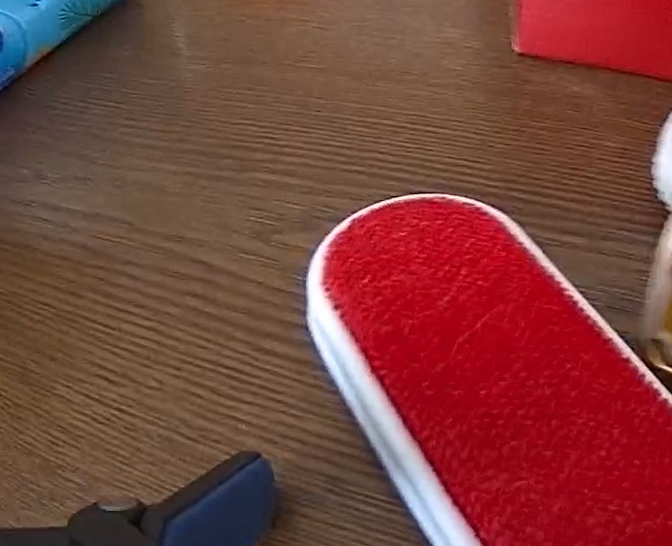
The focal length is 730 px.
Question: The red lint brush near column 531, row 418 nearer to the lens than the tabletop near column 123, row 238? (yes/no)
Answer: yes

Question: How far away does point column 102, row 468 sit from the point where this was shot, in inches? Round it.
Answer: 7in

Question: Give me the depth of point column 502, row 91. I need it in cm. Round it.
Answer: 26cm

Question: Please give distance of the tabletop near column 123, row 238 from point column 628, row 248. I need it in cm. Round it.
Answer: 16cm

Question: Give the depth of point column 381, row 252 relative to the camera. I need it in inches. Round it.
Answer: 7in

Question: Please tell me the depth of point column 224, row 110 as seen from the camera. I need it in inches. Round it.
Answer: 11in

